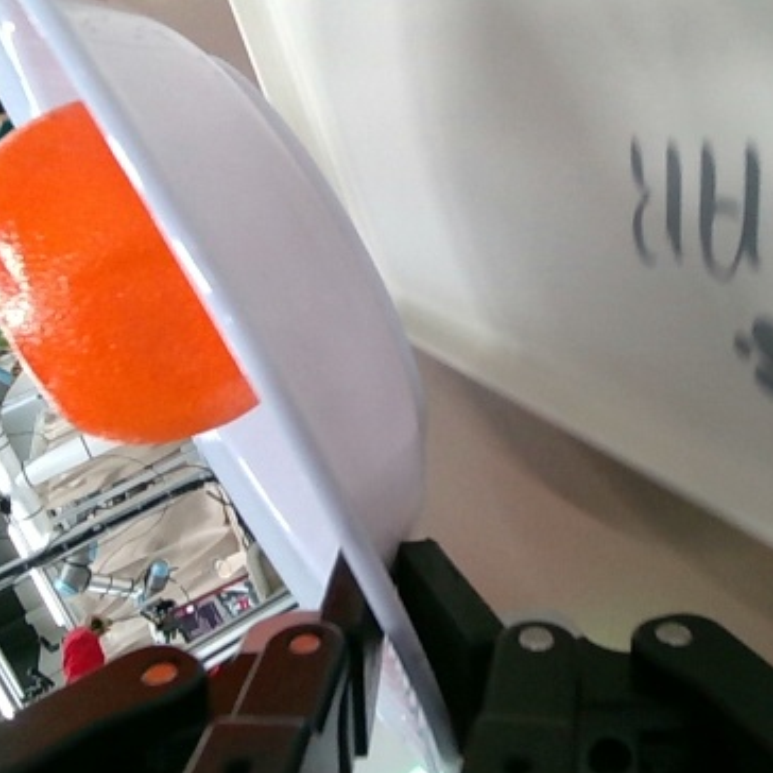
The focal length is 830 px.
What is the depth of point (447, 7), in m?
0.227
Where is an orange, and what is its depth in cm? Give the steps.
Location: (77, 275)
Opposite edges: (1, 143), (173, 441)
Size in pixels = √((173 − 1)² + (441 − 143)²) = 344 px
Actual size ≈ 6.7 cm
Distance = focal length × actual size ÷ size in pixels = 830 × 6.7 ÷ 344 = 16.2 cm
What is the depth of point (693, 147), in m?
0.165
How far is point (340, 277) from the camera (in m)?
0.133
